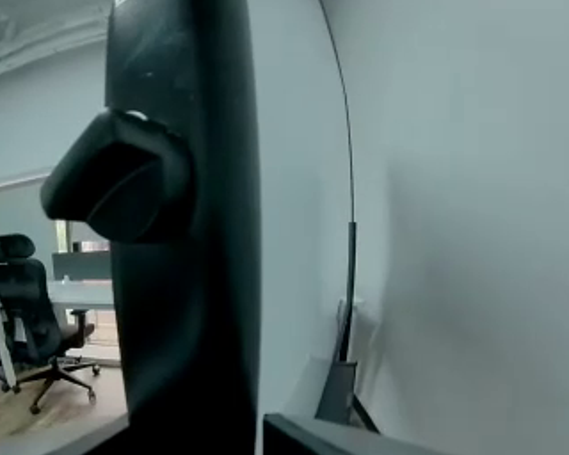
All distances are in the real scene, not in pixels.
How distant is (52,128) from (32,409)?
2.33 meters

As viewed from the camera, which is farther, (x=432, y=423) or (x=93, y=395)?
(x=93, y=395)

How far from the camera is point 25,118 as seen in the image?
1741 mm

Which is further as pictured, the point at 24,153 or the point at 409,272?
the point at 24,153

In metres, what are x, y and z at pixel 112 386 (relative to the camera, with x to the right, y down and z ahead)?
(-1.202, 1.144, 1.436)

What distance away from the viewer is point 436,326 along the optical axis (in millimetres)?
1028

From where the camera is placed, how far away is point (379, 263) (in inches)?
59.57

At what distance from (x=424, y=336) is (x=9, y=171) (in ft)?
10.93

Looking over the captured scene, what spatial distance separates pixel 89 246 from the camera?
1.92 meters

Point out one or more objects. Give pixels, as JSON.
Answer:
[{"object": "black frame post", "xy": [196, 283]}, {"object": "black knob", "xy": [116, 176]}]

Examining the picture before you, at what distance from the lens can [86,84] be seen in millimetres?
1866

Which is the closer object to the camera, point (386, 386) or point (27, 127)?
point (386, 386)

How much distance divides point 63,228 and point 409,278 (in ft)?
8.54

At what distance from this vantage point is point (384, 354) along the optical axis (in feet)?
4.48

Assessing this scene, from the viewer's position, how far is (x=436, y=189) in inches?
43.08

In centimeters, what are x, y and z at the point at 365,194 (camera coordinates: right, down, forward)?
(48.6, -20.1, 169.6)

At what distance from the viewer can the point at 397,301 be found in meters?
1.32

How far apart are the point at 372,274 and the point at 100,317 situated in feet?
7.27
